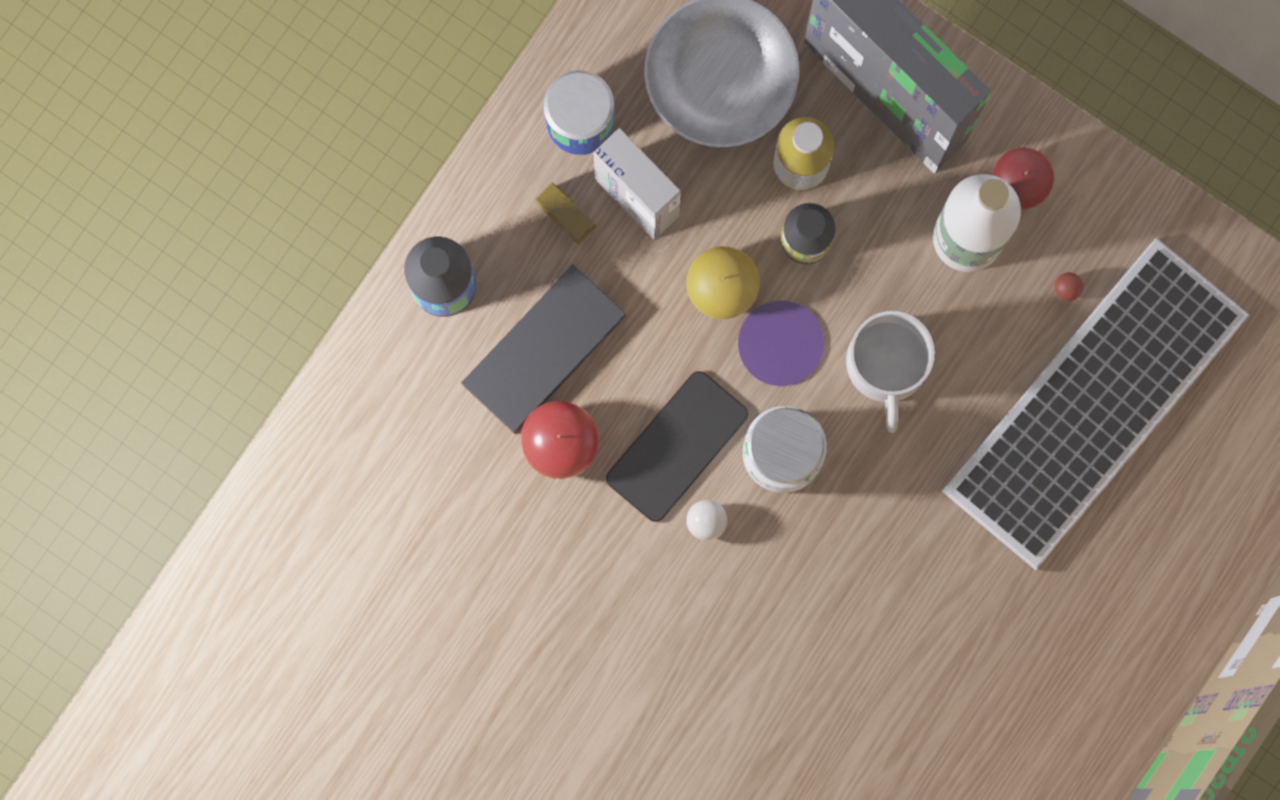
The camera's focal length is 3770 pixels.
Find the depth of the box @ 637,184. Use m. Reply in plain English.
The picture puts the box @ 637,184 at a depth of 3.89 m.
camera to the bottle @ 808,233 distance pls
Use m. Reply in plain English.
The estimated depth of the bottle @ 808,233 from the camera is 3.95 m.
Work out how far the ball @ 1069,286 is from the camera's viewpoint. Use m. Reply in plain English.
The depth at the ball @ 1069,286 is 4.03 m.
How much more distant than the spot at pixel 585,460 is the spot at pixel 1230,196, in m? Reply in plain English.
Along the optical axis, the spot at pixel 1230,196 is offset behind the spot at pixel 585,460 by 0.71 m.
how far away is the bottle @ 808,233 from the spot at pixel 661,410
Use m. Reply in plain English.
The real-world distance between the spot at pixel 661,410 and the bottle @ 808,233 is approximately 0.26 m.
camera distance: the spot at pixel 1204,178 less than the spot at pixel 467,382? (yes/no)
no
